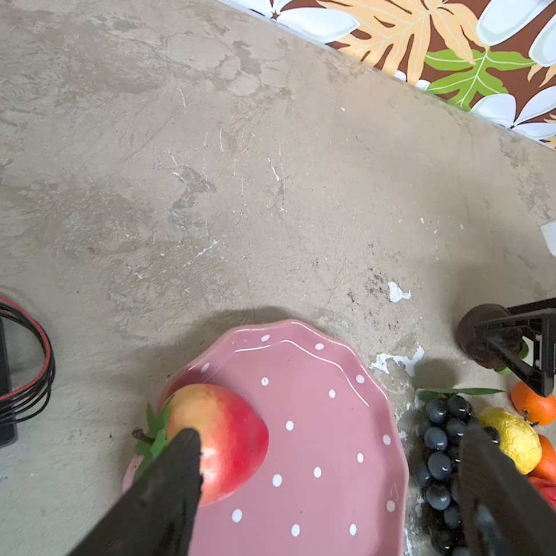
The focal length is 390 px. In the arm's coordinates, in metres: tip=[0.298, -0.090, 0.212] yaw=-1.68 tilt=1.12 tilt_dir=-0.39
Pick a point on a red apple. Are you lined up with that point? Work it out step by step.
Red apple: pixel (205, 407)
Where the gripper would land if lowered straight down: (169, 482)
Offset right in the picture ≈ 0.001 m
Offset up in the picture ≈ 0.031 m
Picture right, in the arm's axes = (cos(yaw), sin(yaw)) = (cos(-1.68), sin(-1.68)) = (-0.109, -0.994)
Picture up, in the arm's axes = (-sin(yaw), cos(yaw)) = (0.994, -0.109)
Move = offset right × picture right + offset up × picture up = 0.001 × (-0.109, -0.994) + 0.031 × (0.994, -0.109) = (0.031, -0.004) m
Target = tip + move = (0.298, -0.090) + (0.031, -0.004) = (0.329, -0.094) m
Length of the move = √(0.031² + (-0.004)²) = 0.031 m
Lined up (within 0.02 m)? 0.031 ≥ 0.02, so no
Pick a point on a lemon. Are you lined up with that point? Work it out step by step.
Lemon: pixel (523, 448)
Where the gripper would land if lowered straight down: (169, 482)
Offset right in the picture ≈ 0.279 m
Offset up in the picture ≈ 0.027 m
Picture right, in the arm's axes = (cos(yaw), sin(yaw)) = (cos(-1.68), sin(-1.68)) = (-0.109, -0.994)
Picture up, in the arm's axes = (-sin(yaw), cos(yaw)) = (0.994, -0.109)
Move = offset right × picture right + offset up × picture up = 0.279 × (-0.109, -0.994) + 0.027 × (0.994, -0.109) = (-0.004, -0.280) m
Target = tip + move = (0.298, -0.090) + (-0.004, -0.280) = (0.294, -0.370) m
Length of the move = √((-0.004)² + (-0.280)²) = 0.280 m
Lined up (within 0.02 m)? 0.280 ≥ 0.02, so no
